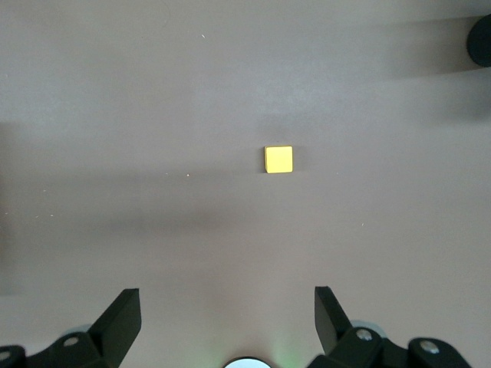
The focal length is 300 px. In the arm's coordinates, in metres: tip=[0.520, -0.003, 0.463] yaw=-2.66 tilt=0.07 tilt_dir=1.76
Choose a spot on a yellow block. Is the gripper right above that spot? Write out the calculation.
Yellow block: pixel (279, 159)
Where the gripper would land: (244, 172)
Error right in the image ~ 0.069 m
Error up in the image ~ 0.032 m
Image right, in the arm's axes = (cos(yaw), sin(yaw)) = (cos(-2.66), sin(-2.66)) = (-0.886, -0.463)
Image up, in the arm's axes = (-sin(yaw), cos(yaw)) = (0.463, -0.886)
Move = error right * image right + error up * image up = 0.069 * (-0.886, -0.463) + 0.032 * (0.463, -0.886) = (-0.046, -0.060) m
New position = tip + move = (0.520, -0.003) + (-0.046, -0.060) = (0.474, -0.063) m
Distance to move = sqrt((-0.046)**2 + (-0.060)**2) = 0.076 m
Lined up (within 0.02 m)? 0.076 >= 0.02, so no
